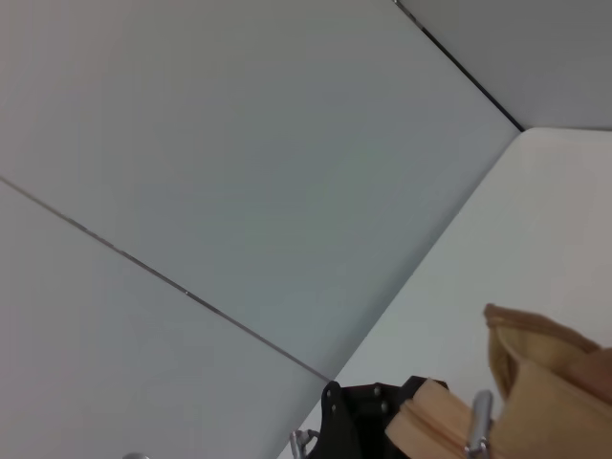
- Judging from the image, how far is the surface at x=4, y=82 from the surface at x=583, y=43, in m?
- The surface at x=4, y=82 and the surface at x=583, y=43 are 0.530 m apart.
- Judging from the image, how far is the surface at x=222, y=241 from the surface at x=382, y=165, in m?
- The surface at x=222, y=241 and the surface at x=382, y=165 are 0.212 m apart.
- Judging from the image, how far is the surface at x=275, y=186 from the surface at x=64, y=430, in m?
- The surface at x=275, y=186 and the surface at x=64, y=430 are 0.363 m apart.
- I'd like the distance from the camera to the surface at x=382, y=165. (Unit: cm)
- Looking through the camera, the surface at x=382, y=165 is about 69.8 cm away.
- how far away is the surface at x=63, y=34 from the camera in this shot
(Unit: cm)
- Looking through the camera, the surface at x=63, y=34 is about 56.7 cm away.
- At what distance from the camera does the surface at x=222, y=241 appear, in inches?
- From the viewpoint of this photo, the surface at x=222, y=241 is 26.2 in away.
